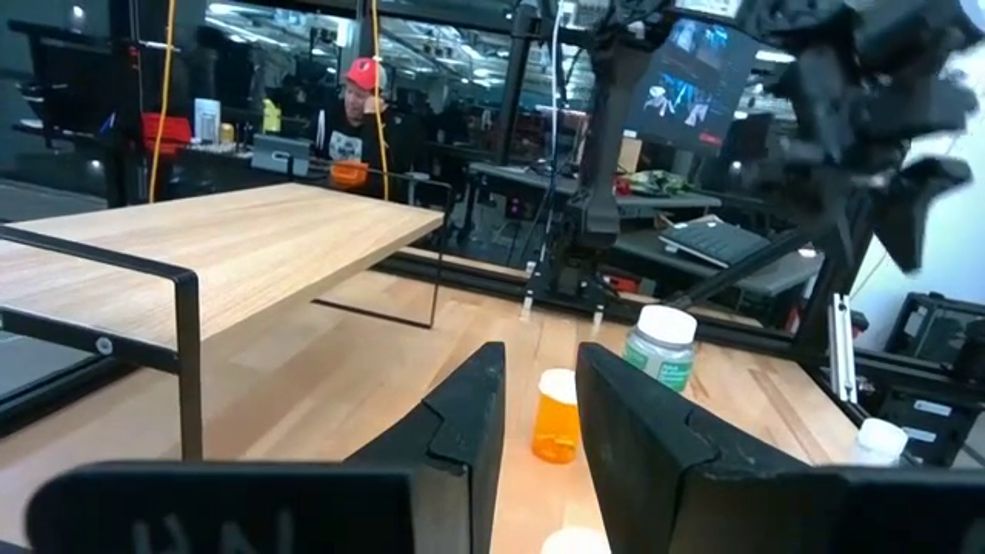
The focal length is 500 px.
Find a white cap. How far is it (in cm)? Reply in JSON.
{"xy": [665, 323], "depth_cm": 47.9}
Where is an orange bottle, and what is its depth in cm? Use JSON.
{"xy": [559, 425], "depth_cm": 41.3}
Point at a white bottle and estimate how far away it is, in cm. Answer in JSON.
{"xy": [881, 439], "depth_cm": 47.2}
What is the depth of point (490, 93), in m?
2.651
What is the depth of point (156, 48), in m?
1.859
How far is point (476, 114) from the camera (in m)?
2.691
